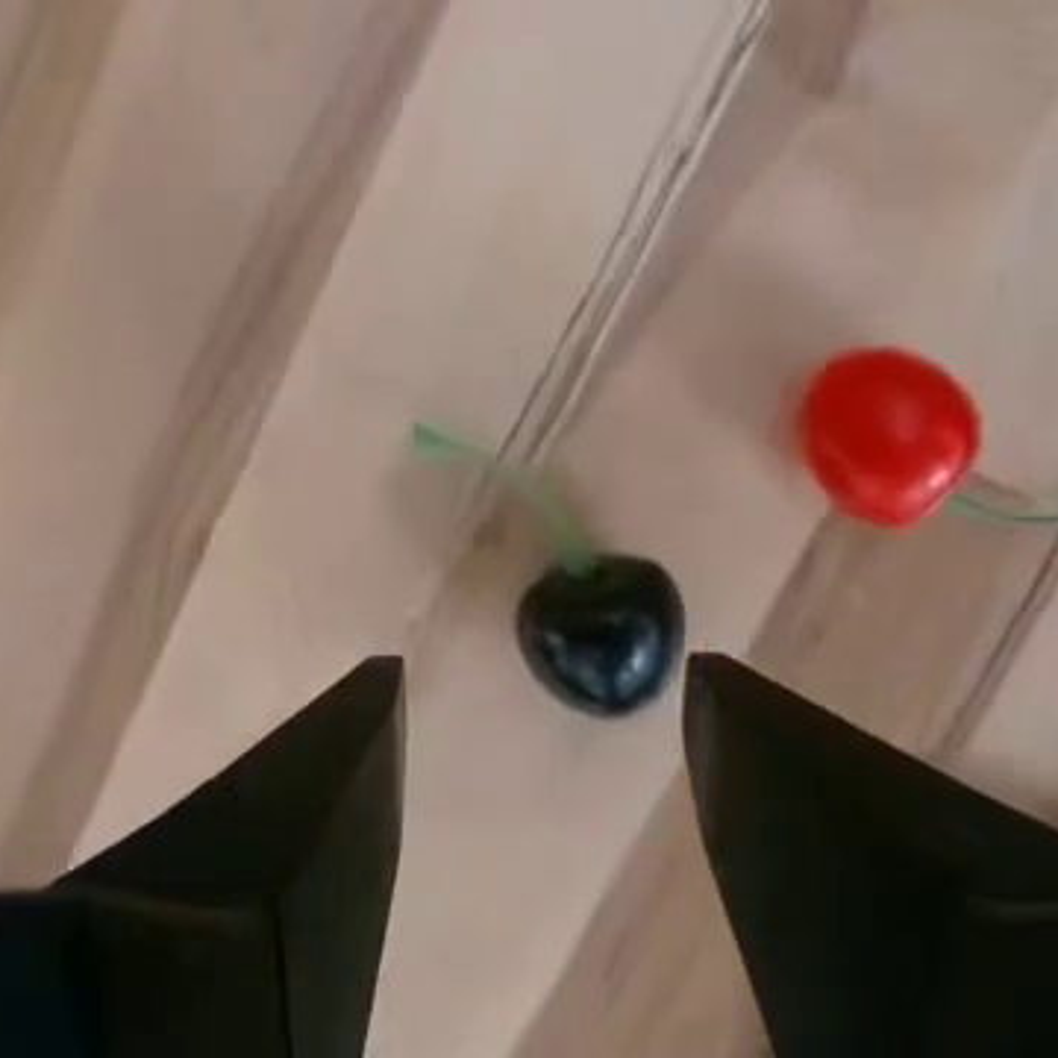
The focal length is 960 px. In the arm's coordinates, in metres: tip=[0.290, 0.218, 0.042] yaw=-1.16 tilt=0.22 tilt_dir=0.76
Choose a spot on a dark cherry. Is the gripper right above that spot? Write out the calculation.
Dark cherry: at (603, 636)
Going straight down, the gripper lands at: (556, 621)
Offset right in the picture: about 0.007 m
Offset up in the picture: about -0.002 m
Picture right, in the arm's axes = (cos(yaw), sin(yaw)) = (cos(-1.16), sin(-1.16)) = (0.399, -0.917)
Picture up, in the arm's axes = (-sin(yaw), cos(yaw)) = (0.917, 0.399)
Move = offset right * picture right + offset up * picture up = 0.007 * (0.399, -0.917) + (-0.002) * (0.917, 0.399) = (0.001, -0.007) m
New position = tip + move = (0.290, 0.218) + (0.001, -0.007) = (0.291, 0.211) m
Length of the move = sqrt(0.001^2 + (-0.007)^2) = 0.007 m
Lined up (within 0.02 m)? 0.007 < 0.02, so yes
